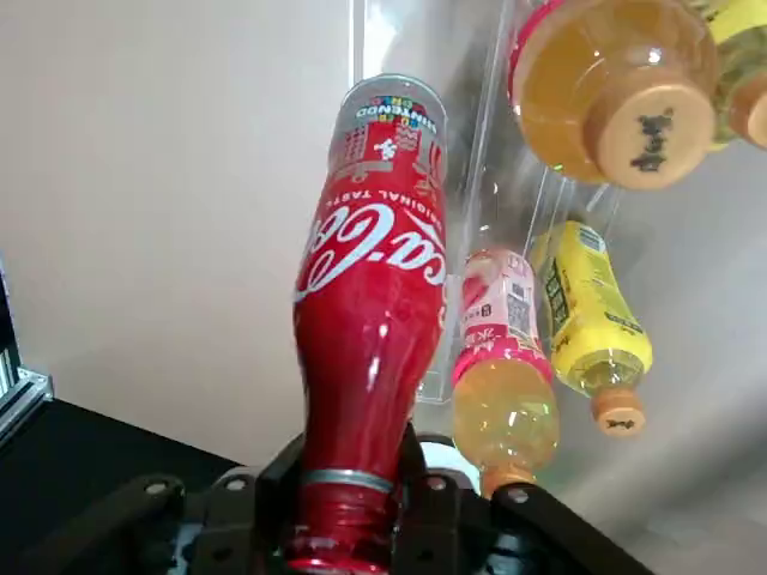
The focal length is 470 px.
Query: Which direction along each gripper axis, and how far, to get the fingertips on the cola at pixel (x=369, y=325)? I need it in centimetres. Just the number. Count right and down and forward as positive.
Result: [0.4, -4.4, -1.7]
